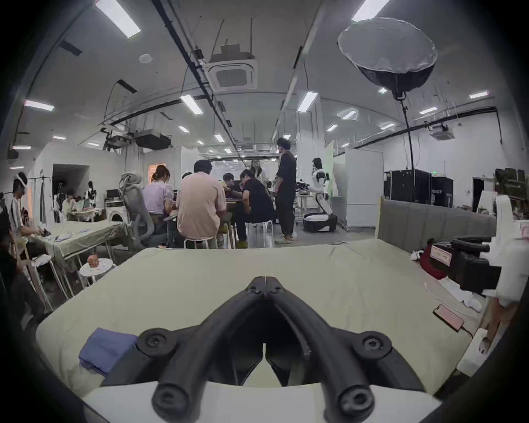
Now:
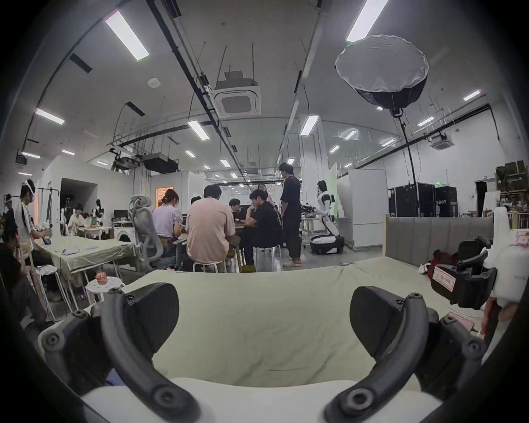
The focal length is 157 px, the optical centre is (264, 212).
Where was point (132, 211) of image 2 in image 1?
[122, 190]
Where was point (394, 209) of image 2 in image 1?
[388, 193]
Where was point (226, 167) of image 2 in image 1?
[220, 142]
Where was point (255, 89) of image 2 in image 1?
[252, 63]
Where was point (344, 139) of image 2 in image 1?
[342, 118]
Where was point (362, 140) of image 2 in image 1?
[361, 121]
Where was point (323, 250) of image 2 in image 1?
[315, 228]
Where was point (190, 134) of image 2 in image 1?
[183, 109]
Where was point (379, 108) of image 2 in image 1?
[381, 91]
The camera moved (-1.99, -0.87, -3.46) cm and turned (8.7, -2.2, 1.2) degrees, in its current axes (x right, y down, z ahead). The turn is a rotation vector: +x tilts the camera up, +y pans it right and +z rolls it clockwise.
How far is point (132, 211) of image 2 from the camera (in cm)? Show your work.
Same point in image 1: (122, 190)
Lens distortion: too large to triangulate
Depth by eye ≈ 125.3 cm
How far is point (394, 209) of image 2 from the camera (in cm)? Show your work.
Same point in image 1: (388, 193)
Lens distortion: too large to triangulate
Depth by eye ≈ 361.6 cm
